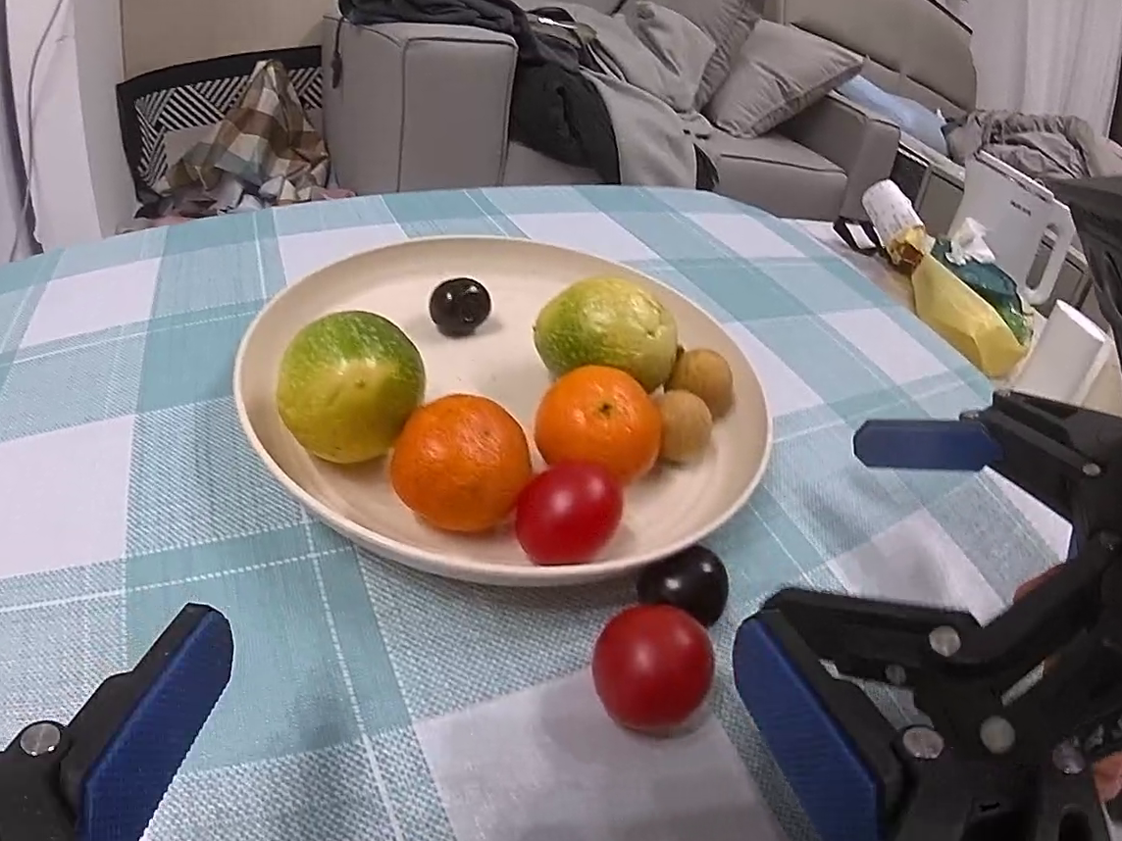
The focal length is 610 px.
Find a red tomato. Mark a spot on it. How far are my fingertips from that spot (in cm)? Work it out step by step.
Where the fingertips would meet: at (480, 592), depth ≈ 13.1 cm
Red tomato: at (572, 509), depth ≈ 16.0 cm
Forward = object depth − fingertip depth = 16.0 − 13.1 = 2.9 cm
Right of the fingertips ≈ 2.4 cm
Down from the fingertips ≈ -1.5 cm
Total distance = √(forward² + right² + down²) = √(2.9² + 2.4² + (-1.5)²) = 4.1 cm
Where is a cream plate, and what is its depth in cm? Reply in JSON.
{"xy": [675, 505], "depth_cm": 19.6}
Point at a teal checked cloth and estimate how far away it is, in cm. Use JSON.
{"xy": [408, 827], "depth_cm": 11.9}
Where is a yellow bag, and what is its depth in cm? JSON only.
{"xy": [952, 310], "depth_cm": 48.7}
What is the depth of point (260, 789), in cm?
12.1
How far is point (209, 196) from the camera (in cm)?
126.7
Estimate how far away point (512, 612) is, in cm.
16.8
